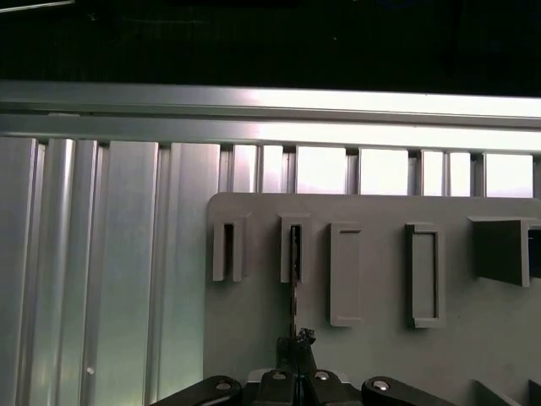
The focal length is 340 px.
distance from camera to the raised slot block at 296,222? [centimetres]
Looks like 19 cm.

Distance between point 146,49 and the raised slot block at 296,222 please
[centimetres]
roughly 101 cm

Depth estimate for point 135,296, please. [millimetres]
It's about 207 mm away.

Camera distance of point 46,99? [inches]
Estimated at 8 in.

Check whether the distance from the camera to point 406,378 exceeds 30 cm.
No

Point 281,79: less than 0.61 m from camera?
No

